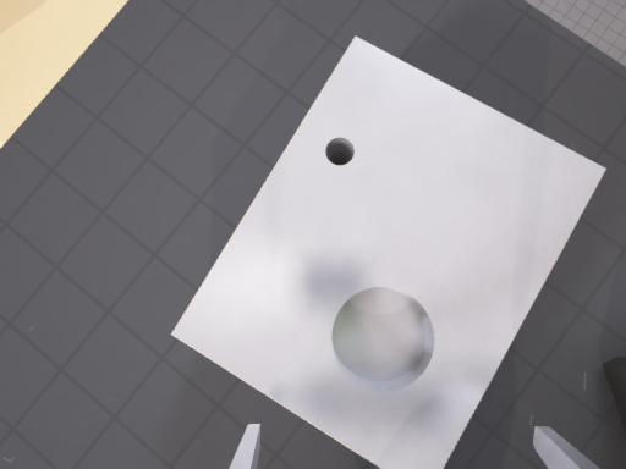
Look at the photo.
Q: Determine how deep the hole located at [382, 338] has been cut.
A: 1.5 cm
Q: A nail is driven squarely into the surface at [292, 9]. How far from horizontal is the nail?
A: 90 degrees
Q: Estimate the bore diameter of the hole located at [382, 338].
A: 4.0 cm
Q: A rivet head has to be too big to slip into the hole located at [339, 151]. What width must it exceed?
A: 1.2 cm
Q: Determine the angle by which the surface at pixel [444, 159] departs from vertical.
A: 90 degrees
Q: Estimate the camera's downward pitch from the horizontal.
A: 83 degrees
